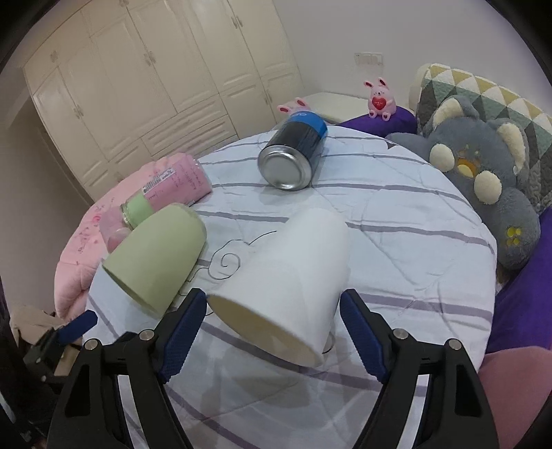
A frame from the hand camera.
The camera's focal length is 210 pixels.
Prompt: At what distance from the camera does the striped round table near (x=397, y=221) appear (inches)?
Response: 6.6 inches.

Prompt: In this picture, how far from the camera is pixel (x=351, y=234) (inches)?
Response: Maybe 6.9 inches.

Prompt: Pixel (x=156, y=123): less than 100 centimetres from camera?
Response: no

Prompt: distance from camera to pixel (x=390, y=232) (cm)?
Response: It's about 16.3 centimetres away.

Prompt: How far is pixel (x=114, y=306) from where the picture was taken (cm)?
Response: Its depth is about 21.1 centimetres.

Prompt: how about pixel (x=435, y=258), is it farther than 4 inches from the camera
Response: yes

